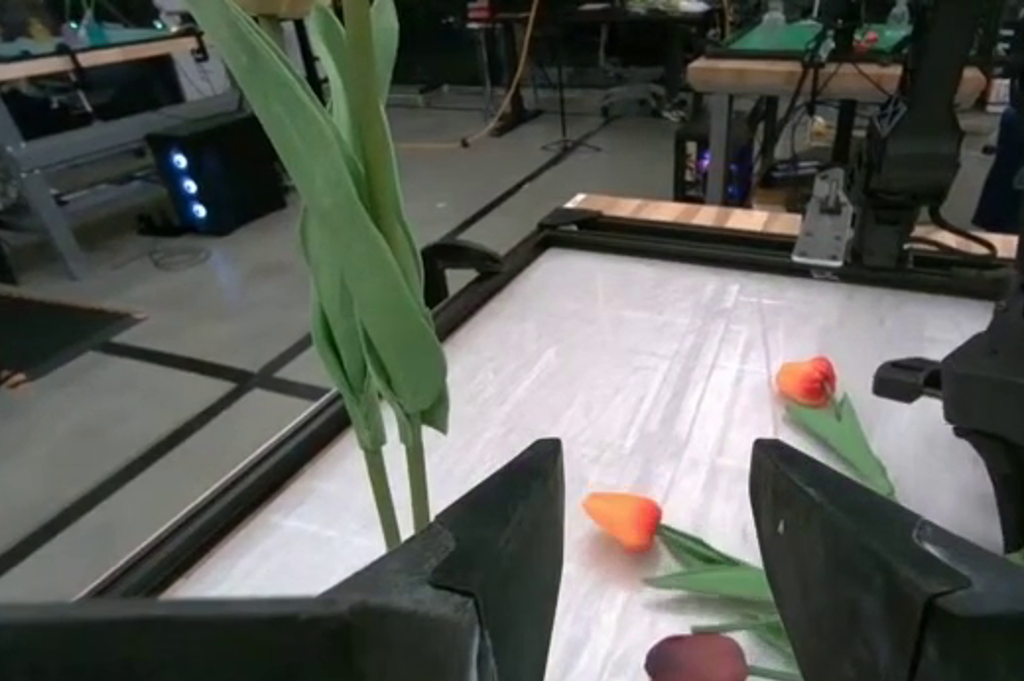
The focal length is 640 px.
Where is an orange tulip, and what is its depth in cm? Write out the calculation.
Location: (625, 512)
Opposite edges: (584, 504), (656, 530)
Apparent size = √((656 − 584)² + (530 − 504)²) = 77 px
True size ≈ 4.5 cm
Distance from the camera = focal length × true size / apparent size = 640 × 4.5 / 77 = 37.4 cm
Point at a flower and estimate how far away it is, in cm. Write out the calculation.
Location: (696, 662)
Opposite edges: (646, 671), (747, 671)
Apparent size = 747 − 646 = 101 px
True size ≈ 4.5 cm
Distance from the camera = focal length × true size / apparent size = 640 × 4.5 / 101 = 28.5 cm
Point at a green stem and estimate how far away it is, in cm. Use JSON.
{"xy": [416, 485], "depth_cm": 16.2}
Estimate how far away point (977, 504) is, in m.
0.392
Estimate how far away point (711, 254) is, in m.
0.689
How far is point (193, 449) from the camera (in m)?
1.743
